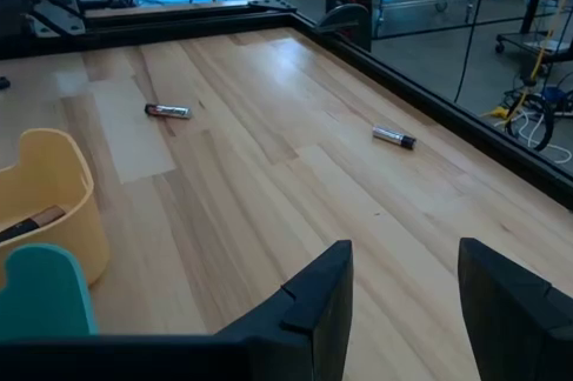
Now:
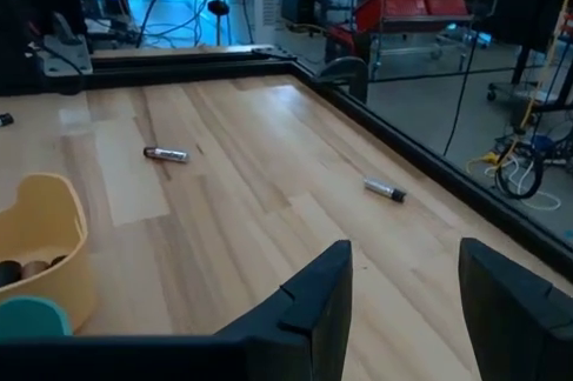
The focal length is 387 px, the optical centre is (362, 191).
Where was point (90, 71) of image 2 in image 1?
[82, 30]
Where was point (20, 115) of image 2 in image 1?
[16, 79]
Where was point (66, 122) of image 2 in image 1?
[64, 84]
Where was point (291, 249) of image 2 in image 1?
[302, 200]
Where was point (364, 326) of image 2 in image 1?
[379, 270]
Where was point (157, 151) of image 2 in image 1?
[158, 108]
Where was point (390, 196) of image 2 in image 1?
[399, 144]
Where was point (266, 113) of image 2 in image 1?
[268, 67]
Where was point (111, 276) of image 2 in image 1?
[122, 231]
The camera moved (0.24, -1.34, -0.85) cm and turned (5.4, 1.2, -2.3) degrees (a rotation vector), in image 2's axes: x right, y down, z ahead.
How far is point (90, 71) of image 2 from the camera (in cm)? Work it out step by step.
Same point in image 1: (82, 30)
Lens distortion: small
With the camera's turn undone = (82, 30) rotated by (-5.4, -1.2, 2.3) degrees = (86, 58)
Parallax in y = 58 - 71 = -13 px
Pixels from centre = 58 - 191 = -133 px
Depth = (focal length * move down - pixels from centre * move ahead) / parallax = (387 * (-1.34) - (-133) * (-0.85)) / (-13) = (-518.58 - 113.05) / (-13) = -631.63 / (-13) = 48.6 cm
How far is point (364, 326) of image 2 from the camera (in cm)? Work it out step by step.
Same point in image 1: (379, 270)
Lens distortion: small
With the camera's turn undone = (379, 270) rotated by (-5.4, -1.2, 2.3) degrees = (367, 309)
Parallax in y = 309 - 326 = -17 px
Pixels from centre = 309 - 191 = 118 px
Depth = (focal length * move down - pixels from centre * move ahead) / parallax = (387 * (-1.34) - 118 * (-0.85)) / (-17) = (-518.58 - (-100.3)) / (-17) = -418.28 / (-17) = 24.6 cm
